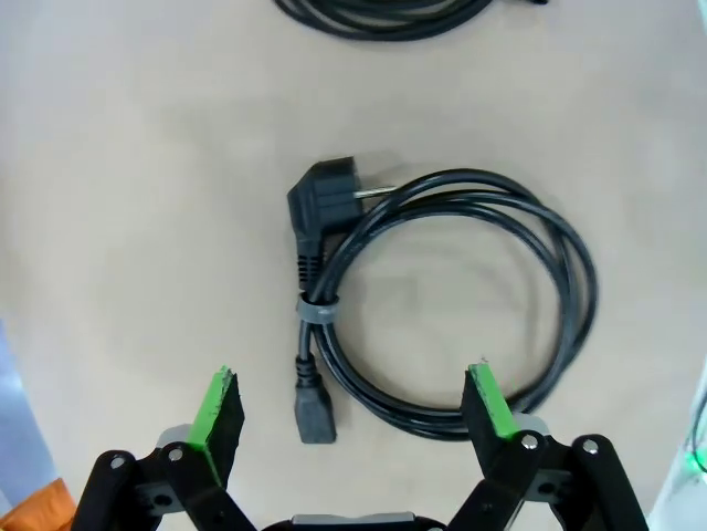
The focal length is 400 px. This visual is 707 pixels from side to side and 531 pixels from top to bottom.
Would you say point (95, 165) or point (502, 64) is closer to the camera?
point (502, 64)

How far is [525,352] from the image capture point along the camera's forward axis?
0.22 metres

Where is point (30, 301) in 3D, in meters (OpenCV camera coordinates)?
(-0.277, 0.023, 0.265)

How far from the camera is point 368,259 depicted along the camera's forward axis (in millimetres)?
220

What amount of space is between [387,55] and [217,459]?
0.20m

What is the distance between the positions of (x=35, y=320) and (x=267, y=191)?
0.25 m

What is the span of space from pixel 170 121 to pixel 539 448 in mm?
247

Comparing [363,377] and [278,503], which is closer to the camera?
[363,377]

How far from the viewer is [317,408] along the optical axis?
22.7 cm

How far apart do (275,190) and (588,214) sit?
17.7 cm

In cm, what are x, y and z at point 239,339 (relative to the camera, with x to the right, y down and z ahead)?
(-7.0, 4.0, 24.2)

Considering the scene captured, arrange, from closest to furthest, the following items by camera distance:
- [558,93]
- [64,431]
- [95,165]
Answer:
[558,93], [95,165], [64,431]

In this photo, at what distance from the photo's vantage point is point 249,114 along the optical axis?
0.689 feet

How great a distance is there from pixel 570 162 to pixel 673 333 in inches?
5.45

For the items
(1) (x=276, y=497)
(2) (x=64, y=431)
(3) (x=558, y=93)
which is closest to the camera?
(3) (x=558, y=93)

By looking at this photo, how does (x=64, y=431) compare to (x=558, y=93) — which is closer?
(x=558, y=93)

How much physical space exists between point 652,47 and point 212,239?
11.82 inches

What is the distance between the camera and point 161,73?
0.689 feet

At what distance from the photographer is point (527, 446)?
0.314 feet

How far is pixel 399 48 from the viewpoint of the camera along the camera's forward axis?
19.2 centimetres

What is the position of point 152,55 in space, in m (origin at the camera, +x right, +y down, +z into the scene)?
(-0.127, -0.140, 0.208)

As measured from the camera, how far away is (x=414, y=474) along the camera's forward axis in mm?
249

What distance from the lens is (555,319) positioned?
21.3 cm
